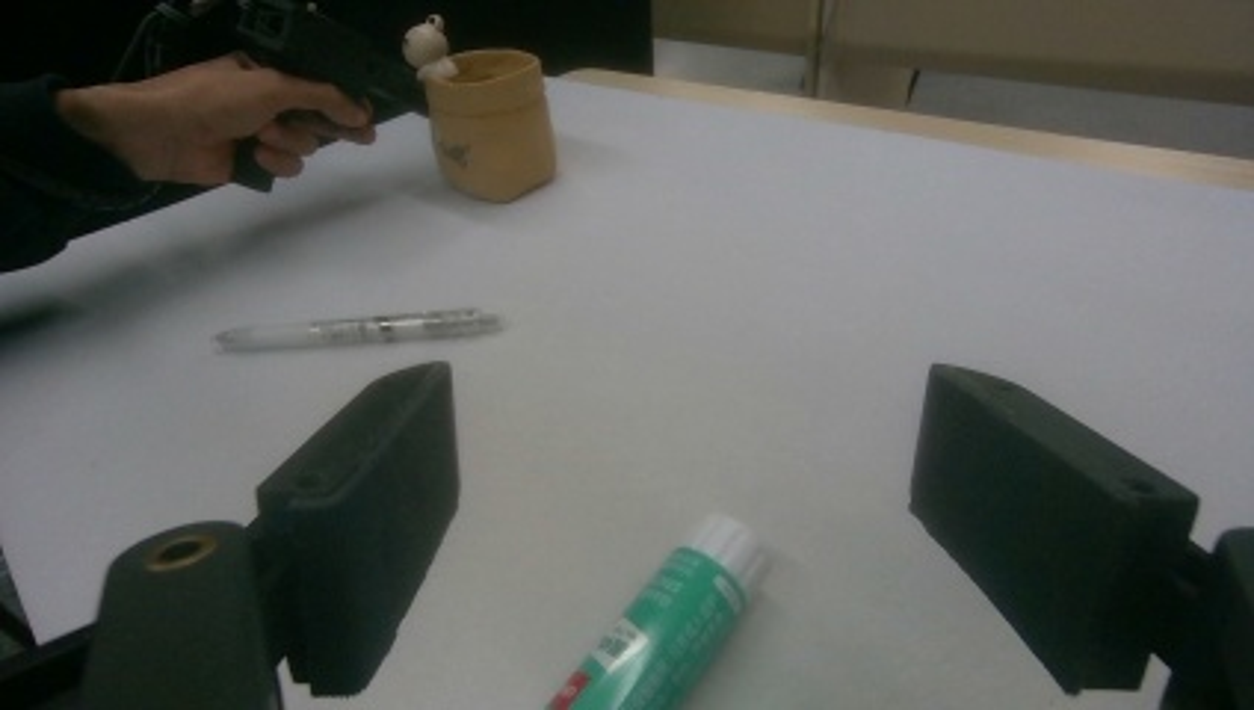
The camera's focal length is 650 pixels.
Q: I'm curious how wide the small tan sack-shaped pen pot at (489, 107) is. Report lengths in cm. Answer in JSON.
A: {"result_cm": 7.3}
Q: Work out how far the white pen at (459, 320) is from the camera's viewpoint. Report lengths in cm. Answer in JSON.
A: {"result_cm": 30.7}
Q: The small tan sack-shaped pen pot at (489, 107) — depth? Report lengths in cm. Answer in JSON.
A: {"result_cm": 38.3}
